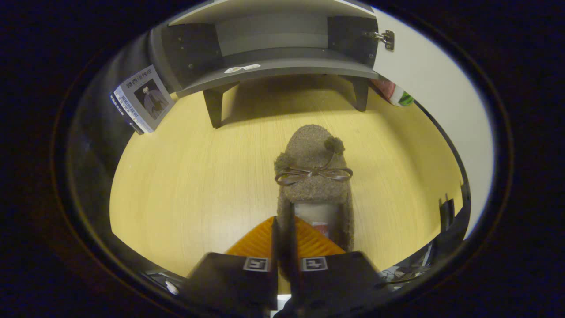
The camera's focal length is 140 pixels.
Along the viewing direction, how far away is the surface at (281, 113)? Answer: approx. 26.4 cm
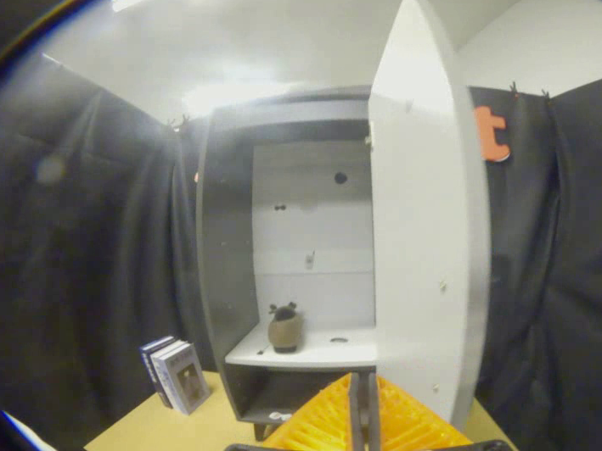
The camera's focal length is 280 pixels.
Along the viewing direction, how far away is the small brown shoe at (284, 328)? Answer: approx. 41.1 cm
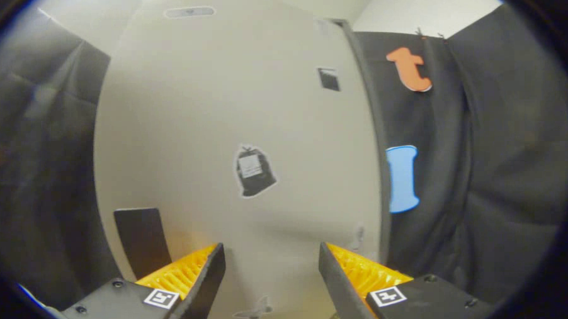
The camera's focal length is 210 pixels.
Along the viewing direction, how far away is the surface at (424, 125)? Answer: approx. 75.1 cm
